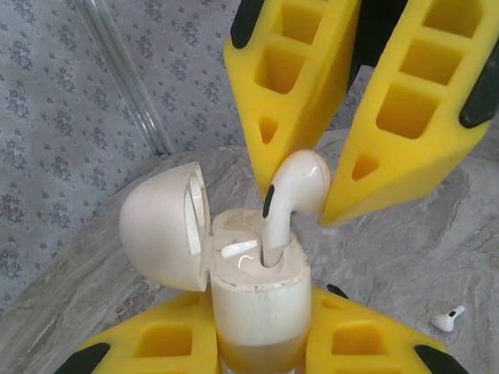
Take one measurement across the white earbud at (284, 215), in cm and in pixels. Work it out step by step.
True size ≈ 2.7 cm
Endpoints: (263, 260), (316, 153)
Size in the image = √((316 - 263)² + (260 - 153)²) = 119 px
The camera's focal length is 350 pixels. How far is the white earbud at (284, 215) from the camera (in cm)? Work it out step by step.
Depth = focal length · true size / size in the image = 350 · 2.7 / 119 = 7.9 cm
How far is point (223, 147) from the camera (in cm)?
74.0
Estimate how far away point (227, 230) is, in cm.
8.0
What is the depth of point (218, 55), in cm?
72.4
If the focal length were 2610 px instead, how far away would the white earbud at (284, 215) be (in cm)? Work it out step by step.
Depth = focal length · true size / size in the image = 2610 · 2.7 / 119 = 59.2 cm
